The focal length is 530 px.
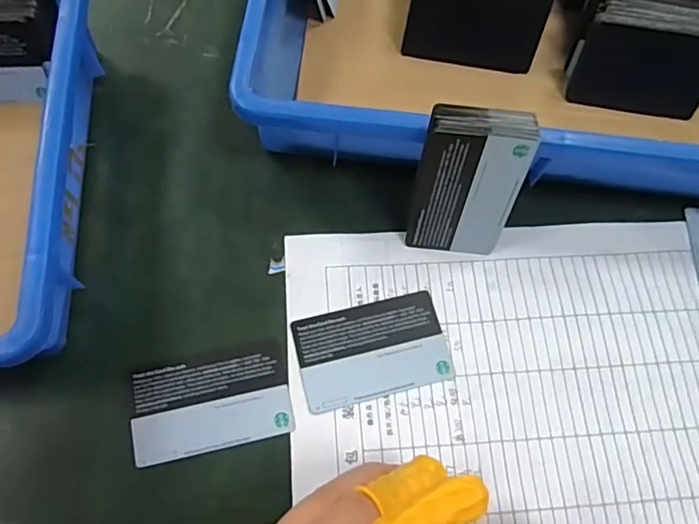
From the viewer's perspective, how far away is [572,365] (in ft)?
1.024

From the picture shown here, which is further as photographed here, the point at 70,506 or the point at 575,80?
the point at 575,80

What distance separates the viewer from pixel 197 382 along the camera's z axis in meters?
0.291

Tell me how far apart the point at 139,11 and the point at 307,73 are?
134 millimetres

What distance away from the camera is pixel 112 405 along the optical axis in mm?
283

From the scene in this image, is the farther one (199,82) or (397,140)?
(199,82)

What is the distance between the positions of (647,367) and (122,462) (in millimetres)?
296

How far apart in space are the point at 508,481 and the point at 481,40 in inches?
10.98

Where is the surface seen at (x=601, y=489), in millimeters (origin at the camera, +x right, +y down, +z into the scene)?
(135, 122, 291)

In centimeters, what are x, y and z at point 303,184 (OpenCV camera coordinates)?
(-2.9, -4.9, 33.8)

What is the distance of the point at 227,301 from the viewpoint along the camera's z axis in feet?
1.015

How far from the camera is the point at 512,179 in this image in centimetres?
29.0

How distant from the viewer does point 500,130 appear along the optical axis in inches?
10.70

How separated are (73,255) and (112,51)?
0.502 ft

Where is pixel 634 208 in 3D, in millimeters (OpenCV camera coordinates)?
(184, -34, 352)

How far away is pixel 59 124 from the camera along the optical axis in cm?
27.4

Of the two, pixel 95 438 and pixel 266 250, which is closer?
pixel 95 438

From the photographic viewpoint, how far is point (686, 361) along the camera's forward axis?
31.8cm

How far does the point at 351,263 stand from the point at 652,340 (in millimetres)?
183

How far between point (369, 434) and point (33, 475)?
0.577ft

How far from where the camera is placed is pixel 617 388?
0.310 metres
